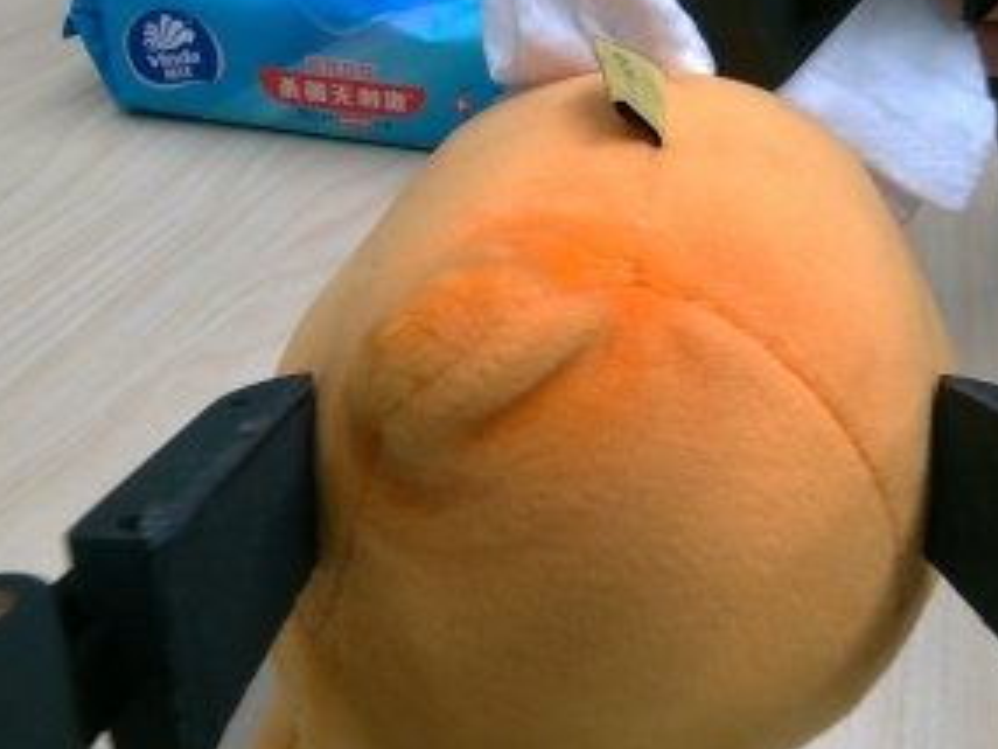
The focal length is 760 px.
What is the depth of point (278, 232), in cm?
25.7
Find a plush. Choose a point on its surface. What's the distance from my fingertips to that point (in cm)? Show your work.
Where the fingertips would meet: pixel (617, 415), depth ≈ 11.4 cm
Plush: pixel (621, 348), depth ≈ 7.2 cm
Ahead = object depth - fingertip depth = 7.2 - 11.4 = -4.2 cm
Right of the fingertips ≈ -0.3 cm
Down from the fingertips ≈ -0.9 cm
Distance = sqrt(ahead^2 + right^2 + down^2) = sqrt((-4.2)^2 + (-0.3)^2 + (-0.9)^2) = 4.3 cm
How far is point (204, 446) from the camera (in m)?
0.073
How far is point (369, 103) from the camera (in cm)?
28.4
